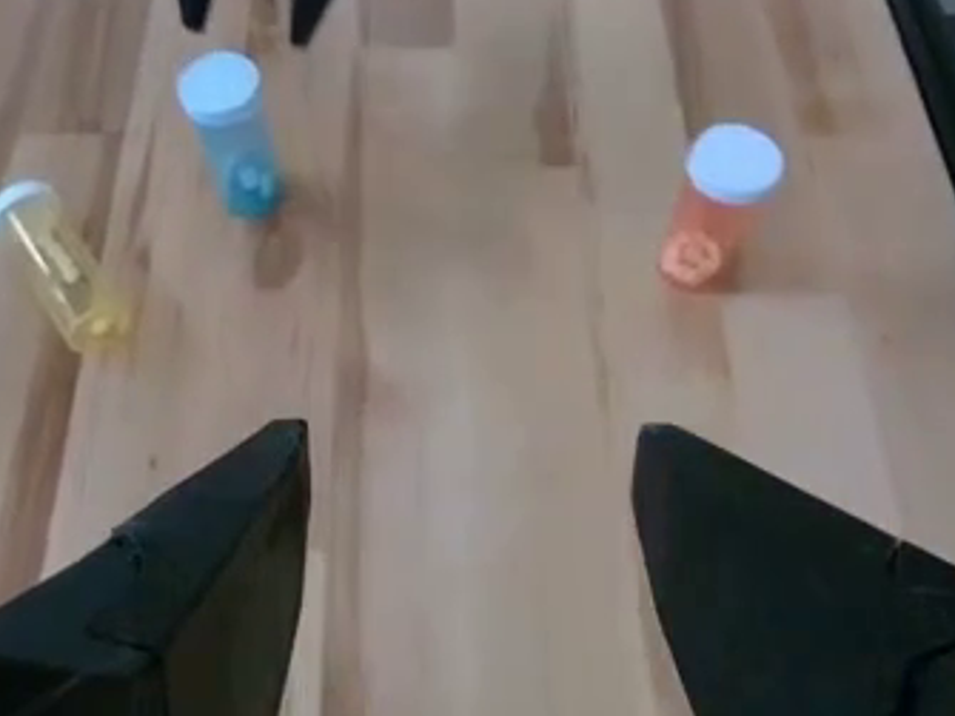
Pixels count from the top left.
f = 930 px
Question: If you measured straight from the orange-red bottle near (716,206) to the blue bottle near (226,135) with a ruler, what would you get (inches)? Number only.
Answer: 6.1

Question: Hey, how wide's the blue bottle near (226,135) (inches)? Number only.
Answer: 0.9

Question: Camera distance of the blue bottle near (226,135) (inches)? Number only.
Answer: 11.8

Question: Estimate the distance between the camera and the orange-red bottle near (716,206). Measure in inches. Number only.
Answer: 10.8

